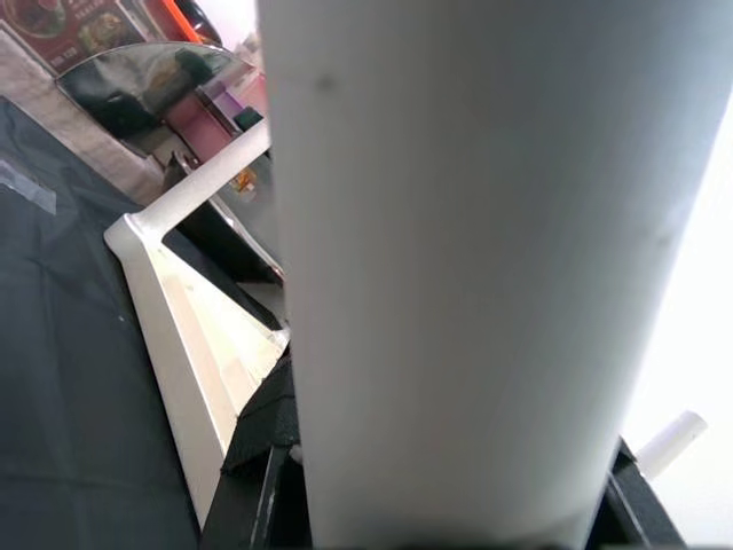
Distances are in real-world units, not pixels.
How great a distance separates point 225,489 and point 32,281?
383 mm

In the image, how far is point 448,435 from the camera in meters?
0.054

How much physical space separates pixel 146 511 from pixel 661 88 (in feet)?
1.174

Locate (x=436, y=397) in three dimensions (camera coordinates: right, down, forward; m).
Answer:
(0.007, 0.013, 0.052)

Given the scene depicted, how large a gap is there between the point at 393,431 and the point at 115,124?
1145 mm

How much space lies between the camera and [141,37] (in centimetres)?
95.2

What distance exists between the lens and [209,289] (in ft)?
2.129

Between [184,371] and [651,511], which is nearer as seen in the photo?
[651,511]

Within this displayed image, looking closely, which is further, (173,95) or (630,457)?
(173,95)

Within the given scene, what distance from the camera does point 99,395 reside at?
34.2 centimetres

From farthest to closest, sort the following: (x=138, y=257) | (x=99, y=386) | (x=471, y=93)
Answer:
(x=138, y=257) > (x=99, y=386) > (x=471, y=93)

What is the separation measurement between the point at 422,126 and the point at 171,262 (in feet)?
1.984

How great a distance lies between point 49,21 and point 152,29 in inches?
7.30

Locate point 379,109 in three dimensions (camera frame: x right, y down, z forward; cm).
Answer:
(0.1, -1.6, 4.3)

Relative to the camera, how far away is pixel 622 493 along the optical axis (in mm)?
67

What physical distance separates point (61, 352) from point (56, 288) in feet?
0.260

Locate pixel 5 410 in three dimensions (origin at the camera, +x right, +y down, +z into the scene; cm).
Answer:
(-20.4, 7.2, 25.8)

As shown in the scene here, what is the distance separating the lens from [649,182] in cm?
4.3

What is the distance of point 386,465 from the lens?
0.189 feet

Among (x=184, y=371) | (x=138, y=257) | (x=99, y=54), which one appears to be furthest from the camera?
(x=99, y=54)

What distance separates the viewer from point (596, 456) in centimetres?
5.8

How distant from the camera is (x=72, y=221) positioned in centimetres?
49.6

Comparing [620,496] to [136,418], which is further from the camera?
[136,418]
